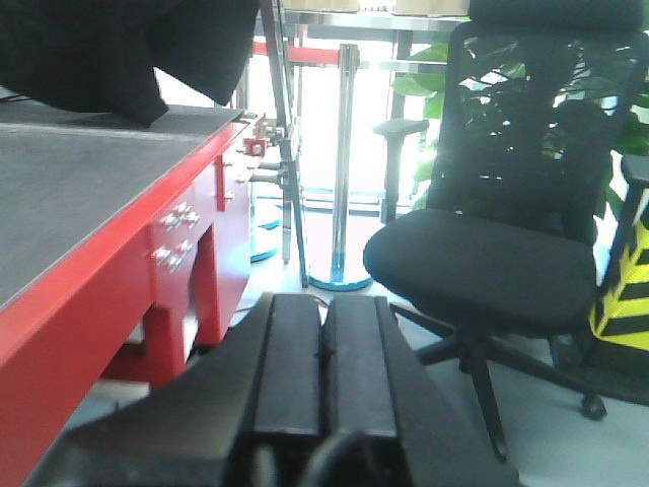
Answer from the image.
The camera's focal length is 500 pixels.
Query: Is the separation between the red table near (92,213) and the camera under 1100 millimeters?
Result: Yes.
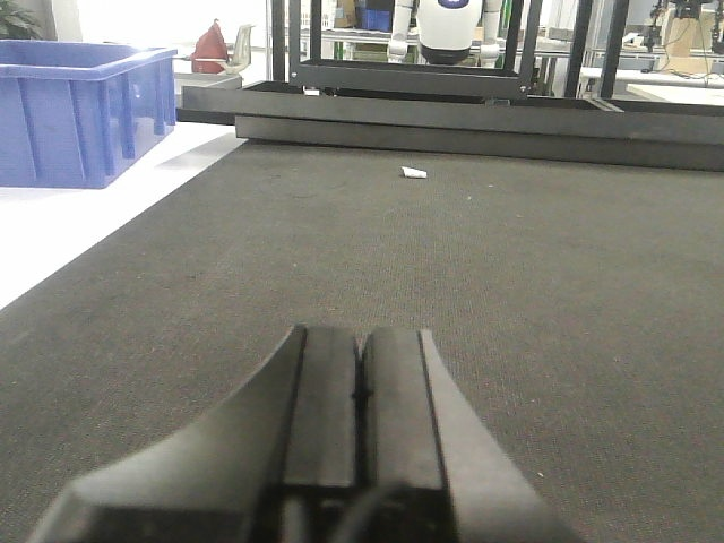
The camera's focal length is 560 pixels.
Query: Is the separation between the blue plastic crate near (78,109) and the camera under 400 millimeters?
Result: No.
